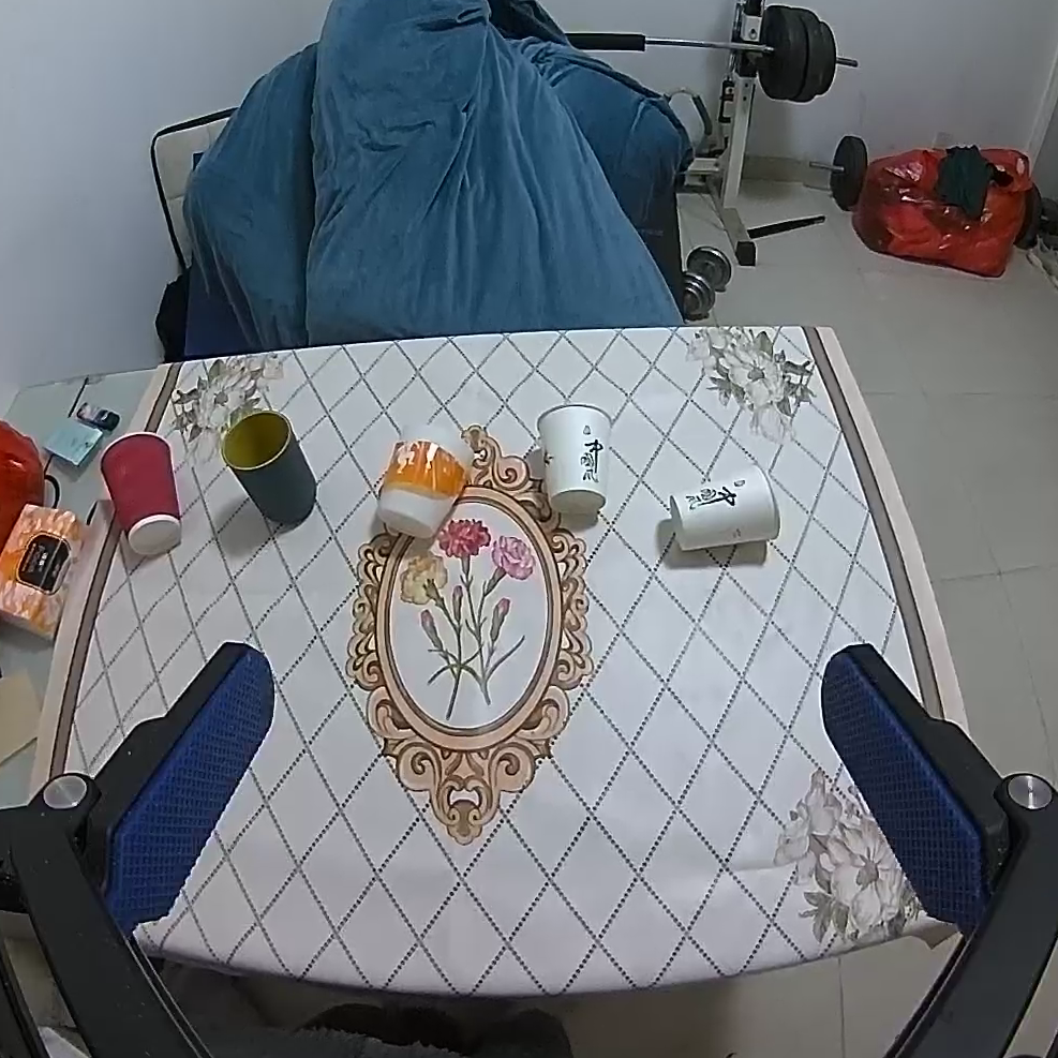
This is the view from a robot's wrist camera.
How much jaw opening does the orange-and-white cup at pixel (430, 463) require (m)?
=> That'd be about 0.071 m.
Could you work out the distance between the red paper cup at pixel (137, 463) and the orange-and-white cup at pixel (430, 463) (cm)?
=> Best guess: 32.1 cm.
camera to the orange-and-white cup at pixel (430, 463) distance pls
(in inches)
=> The orange-and-white cup at pixel (430, 463) sits about 23.0 in away.
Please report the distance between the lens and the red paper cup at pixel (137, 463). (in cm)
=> Its depth is about 59.4 cm.
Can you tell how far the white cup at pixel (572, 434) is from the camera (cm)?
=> I'd say 60.8 cm.
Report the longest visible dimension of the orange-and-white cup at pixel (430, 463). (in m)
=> I'd put the orange-and-white cup at pixel (430, 463) at 0.102 m.
